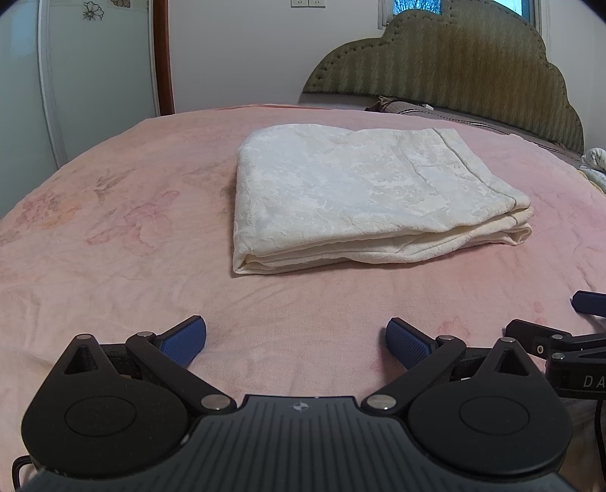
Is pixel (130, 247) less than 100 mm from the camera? nope
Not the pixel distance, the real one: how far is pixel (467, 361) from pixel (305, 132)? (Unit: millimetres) roughly 294 mm
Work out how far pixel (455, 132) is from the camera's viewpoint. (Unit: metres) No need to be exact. I'd say 0.32 m.
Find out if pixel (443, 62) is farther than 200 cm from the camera nope
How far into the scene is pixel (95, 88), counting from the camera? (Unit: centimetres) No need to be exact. Pixel (95, 88) sits about 74 cm away.
